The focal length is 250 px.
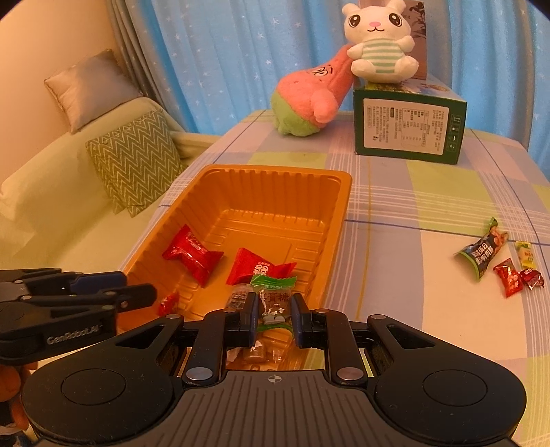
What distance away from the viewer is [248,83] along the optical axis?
902mm

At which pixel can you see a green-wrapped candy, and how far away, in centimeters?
(273, 292), 14.3 centimeters

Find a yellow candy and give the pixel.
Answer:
(525, 254)

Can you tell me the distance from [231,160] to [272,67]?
527 mm

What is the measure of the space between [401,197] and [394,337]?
12.86 inches

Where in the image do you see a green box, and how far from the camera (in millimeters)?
(409, 127), 368 millimeters

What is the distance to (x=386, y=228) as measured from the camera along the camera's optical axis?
0.315m

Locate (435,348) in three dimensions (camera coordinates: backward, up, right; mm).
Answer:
(-61, -33, 48)

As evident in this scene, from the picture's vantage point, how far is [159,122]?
1038mm

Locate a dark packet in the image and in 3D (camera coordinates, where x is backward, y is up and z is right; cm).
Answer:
(481, 252), at (-24.1, -1.8, 25.6)

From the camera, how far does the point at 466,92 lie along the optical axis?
0.501 metres

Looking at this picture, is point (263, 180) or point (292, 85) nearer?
point (263, 180)

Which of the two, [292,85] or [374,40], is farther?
[292,85]

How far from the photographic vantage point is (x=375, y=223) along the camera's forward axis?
32.4cm

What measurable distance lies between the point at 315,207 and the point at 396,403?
0.302m

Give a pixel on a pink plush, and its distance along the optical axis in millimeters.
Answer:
[309, 99], 446 millimeters

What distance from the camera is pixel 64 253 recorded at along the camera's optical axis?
941 millimetres

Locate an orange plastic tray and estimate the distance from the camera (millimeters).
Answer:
(275,170), 330 millimeters

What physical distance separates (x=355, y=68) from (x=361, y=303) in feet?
1.178

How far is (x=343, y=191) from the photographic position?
28.1 cm

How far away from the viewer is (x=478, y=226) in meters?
0.282

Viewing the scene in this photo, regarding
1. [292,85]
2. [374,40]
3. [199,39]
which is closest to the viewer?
[374,40]

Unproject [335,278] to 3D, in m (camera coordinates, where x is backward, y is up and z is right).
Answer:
(-0.282, -0.046, 0.068)
